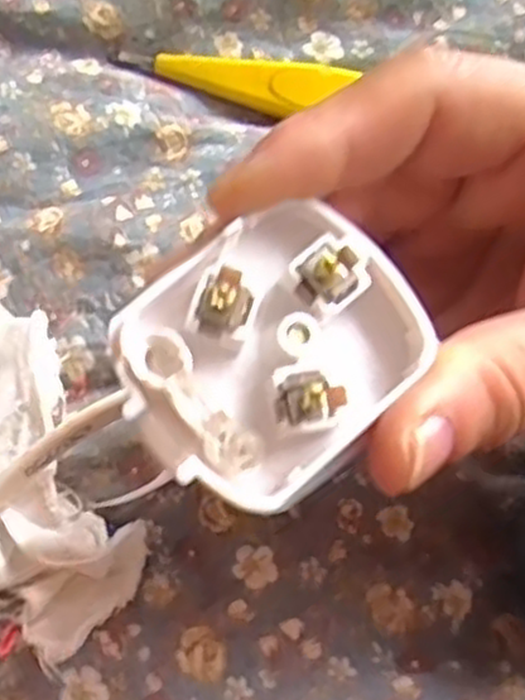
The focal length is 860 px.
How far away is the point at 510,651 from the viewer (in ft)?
0.724

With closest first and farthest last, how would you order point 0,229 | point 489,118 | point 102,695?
point 489,118
point 102,695
point 0,229

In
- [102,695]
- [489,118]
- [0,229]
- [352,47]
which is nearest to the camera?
[489,118]

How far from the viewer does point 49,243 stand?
0.831ft

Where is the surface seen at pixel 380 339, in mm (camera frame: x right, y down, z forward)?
(21, -2, 156)

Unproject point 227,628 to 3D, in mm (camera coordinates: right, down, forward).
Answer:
(-9, 70, 216)

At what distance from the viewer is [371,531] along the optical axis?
0.759 ft

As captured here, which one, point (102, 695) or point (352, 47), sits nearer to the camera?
point (102, 695)

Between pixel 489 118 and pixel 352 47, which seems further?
pixel 352 47

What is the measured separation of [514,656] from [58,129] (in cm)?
19.9

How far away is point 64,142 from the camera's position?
265 mm

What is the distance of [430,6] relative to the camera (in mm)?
287

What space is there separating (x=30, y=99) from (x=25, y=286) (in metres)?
0.062

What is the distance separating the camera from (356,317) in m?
0.156

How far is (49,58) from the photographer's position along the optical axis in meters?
0.279

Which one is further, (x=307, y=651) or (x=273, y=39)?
(x=273, y=39)

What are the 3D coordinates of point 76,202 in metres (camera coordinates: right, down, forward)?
(-0.057, -0.045, 0.261)

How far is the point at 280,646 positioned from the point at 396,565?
0.121ft

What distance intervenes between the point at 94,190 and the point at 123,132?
0.021m

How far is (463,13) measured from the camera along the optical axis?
0.935ft

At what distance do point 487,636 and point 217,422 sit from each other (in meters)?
0.122

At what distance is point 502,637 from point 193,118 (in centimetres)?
17.9

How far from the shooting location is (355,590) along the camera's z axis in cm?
22.0
